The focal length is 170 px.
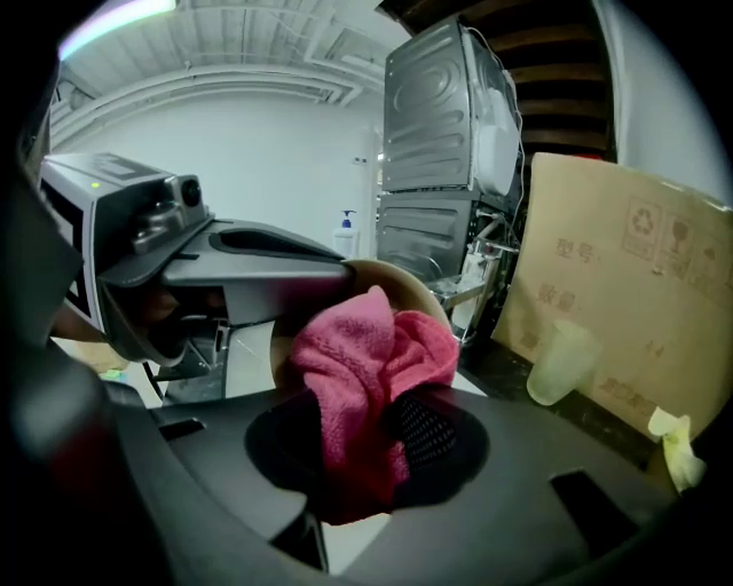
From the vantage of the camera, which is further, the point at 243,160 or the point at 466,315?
the point at 243,160

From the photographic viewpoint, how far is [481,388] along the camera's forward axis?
0.637 ft

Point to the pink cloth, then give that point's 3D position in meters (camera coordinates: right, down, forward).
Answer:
(365, 349), at (-0.001, 0.030, 0.085)

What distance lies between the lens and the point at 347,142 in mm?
1816

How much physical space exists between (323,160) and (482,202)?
2038 millimetres

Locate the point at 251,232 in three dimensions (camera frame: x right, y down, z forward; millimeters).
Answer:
(-83, -41, 106)

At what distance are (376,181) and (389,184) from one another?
181.1 cm

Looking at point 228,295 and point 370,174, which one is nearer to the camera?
point 228,295

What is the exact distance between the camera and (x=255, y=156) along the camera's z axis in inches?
54.60

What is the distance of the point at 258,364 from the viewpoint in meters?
0.215

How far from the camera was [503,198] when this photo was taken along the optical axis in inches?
21.33

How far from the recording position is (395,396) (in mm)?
81

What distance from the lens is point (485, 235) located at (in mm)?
513

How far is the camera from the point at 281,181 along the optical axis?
64.53 inches

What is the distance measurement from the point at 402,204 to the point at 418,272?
0.318m

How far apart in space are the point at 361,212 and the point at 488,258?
235.0cm

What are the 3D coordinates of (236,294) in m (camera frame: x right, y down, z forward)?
(-0.062, 0.002, 0.070)

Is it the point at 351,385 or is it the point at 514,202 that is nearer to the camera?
the point at 351,385
